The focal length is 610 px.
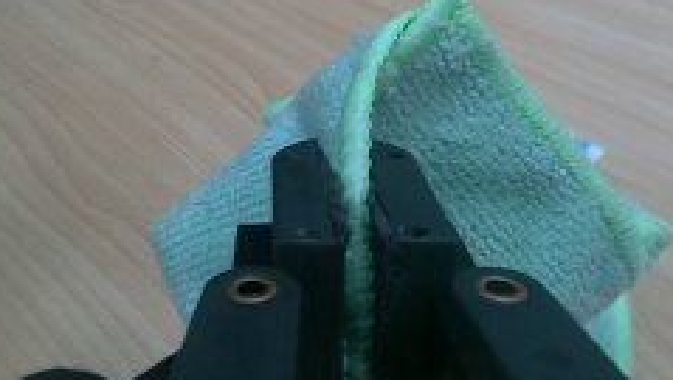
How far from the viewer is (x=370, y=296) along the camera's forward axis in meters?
0.085

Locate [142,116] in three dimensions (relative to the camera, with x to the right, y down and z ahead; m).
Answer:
(-0.102, -0.039, 0.313)

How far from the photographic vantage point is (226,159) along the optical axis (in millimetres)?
288

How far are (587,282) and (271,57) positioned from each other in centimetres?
26.3

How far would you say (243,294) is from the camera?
6.7 cm

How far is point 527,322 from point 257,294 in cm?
2.8

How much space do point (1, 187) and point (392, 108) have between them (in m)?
0.245

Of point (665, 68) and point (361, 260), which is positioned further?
point (665, 68)

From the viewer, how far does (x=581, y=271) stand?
112mm

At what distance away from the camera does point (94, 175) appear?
0.930 ft

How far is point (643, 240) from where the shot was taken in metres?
0.112

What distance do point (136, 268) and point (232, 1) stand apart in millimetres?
215

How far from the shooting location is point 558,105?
30.7 centimetres

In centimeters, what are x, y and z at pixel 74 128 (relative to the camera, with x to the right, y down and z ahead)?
(-13.7, -3.2, 30.9)

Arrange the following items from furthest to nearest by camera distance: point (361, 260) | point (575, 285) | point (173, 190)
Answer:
point (173, 190) > point (575, 285) > point (361, 260)

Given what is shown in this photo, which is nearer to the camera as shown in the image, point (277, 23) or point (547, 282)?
point (547, 282)

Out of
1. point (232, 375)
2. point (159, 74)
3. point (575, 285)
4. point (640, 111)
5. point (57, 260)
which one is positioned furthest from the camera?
point (159, 74)

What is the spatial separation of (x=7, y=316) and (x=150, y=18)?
0.725 ft

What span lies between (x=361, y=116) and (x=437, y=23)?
2.3 cm

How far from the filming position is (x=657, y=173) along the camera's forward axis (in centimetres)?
27.4

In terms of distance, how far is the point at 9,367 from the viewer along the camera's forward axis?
21.6cm

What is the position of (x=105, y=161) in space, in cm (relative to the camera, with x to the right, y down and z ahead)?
(-11.3, -1.4, 29.0)
